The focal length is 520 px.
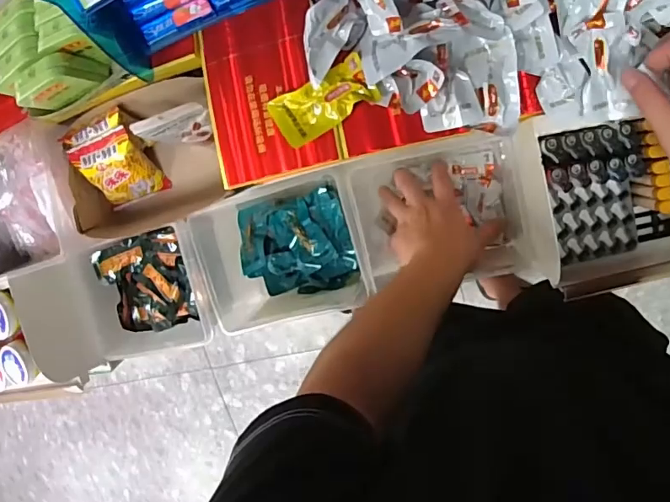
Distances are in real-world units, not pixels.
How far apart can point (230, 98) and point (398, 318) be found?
0.231 metres

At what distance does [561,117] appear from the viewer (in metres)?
0.369

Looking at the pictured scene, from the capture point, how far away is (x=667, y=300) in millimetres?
1201

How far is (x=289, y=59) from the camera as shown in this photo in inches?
15.88

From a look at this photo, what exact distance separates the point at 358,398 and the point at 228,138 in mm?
239

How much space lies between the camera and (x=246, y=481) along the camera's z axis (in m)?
0.276

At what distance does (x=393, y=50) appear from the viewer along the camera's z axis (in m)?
0.362

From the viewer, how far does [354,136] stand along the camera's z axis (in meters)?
0.409

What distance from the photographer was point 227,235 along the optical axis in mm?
713

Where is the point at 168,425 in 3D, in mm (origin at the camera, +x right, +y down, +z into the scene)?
(-581, 572, 1610)

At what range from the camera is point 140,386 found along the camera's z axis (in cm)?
156.0

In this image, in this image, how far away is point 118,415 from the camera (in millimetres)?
1604

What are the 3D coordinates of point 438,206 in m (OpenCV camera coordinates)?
(0.113, -0.049, 0.555)

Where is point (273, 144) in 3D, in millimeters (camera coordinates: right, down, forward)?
(-53, -87, 422)
